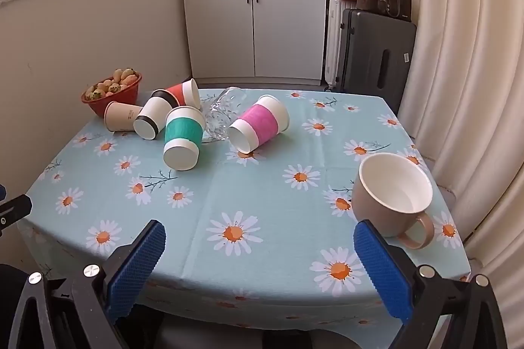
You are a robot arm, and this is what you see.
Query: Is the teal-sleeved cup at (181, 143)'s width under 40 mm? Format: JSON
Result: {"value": false}
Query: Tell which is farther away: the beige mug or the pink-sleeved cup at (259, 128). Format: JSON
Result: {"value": "pink-sleeved cup"}
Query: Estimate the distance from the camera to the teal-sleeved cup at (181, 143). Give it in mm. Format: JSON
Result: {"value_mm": 335}
